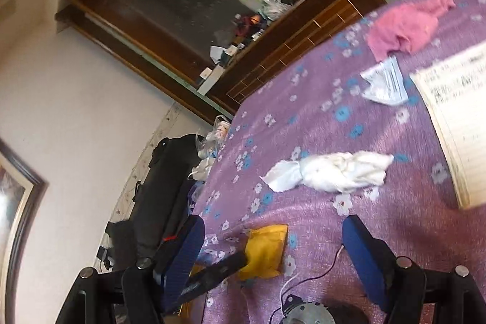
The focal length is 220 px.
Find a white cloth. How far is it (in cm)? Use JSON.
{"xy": [332, 172], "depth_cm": 23.6}
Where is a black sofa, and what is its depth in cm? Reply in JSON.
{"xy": [160, 189], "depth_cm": 128.7}
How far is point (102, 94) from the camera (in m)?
1.34
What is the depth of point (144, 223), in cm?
114.9
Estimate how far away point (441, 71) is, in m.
0.20
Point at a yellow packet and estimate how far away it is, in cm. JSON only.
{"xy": [264, 254], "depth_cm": 26.7}
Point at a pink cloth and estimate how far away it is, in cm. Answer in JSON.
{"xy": [403, 25], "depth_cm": 26.8}
